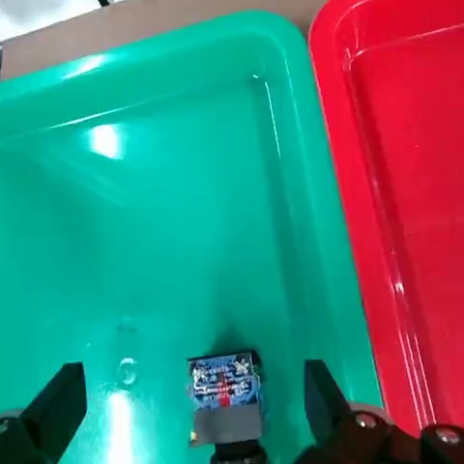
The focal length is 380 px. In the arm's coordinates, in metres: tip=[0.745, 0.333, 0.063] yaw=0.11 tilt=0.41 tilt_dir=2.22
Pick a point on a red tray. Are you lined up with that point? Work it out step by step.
Red tray: pixel (449, 193)
Spot straight below the gripper: (216, 357)
Gap right in the picture ≈ 0.124 m
Gap up in the picture ≈ 0.083 m
Picture right, in the arm's axes = (cos(yaw), sin(yaw)) = (cos(0.11), sin(0.11)) = (0.994, 0.110)
Picture up, in the arm's axes = (-sin(yaw), cos(yaw)) = (-0.110, 0.994)
Move = gap right × picture right + gap up × picture up = 0.124 × (0.994, 0.110) + 0.083 × (-0.110, 0.994) = (0.114, 0.096) m
Goal = tip + move = (0.745, 0.333) + (0.114, 0.096) = (0.859, 0.429) m
Length of the move = √(0.114² + 0.096²) = 0.149 m
Lined up (within 0.02 m)? 0.149 ≥ 0.02, so no
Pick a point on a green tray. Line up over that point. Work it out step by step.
Green tray: pixel (25, 243)
Spot straight below the gripper: (216, 357)
Gap right in the picture ≈ -0.137 m
Gap up in the picture ≈ 0.070 m
Picture right, in the arm's axes = (cos(yaw), sin(yaw)) = (cos(0.11), sin(0.11)) = (0.994, 0.110)
Picture up, in the arm's axes = (-sin(yaw), cos(yaw)) = (-0.110, 0.994)
Move = gap right × picture right + gap up × picture up = -0.137 × (0.994, 0.110) + 0.070 × (-0.110, 0.994) = (-0.144, 0.055) m
Goal = tip + move = (0.745, 0.333) + (-0.144, 0.055) = (0.601, 0.388) m
Length of the move = √((-0.144)² + 0.055²) = 0.154 m
Lined up already (within 0.02 m)? 0.154 ≥ 0.02, so no
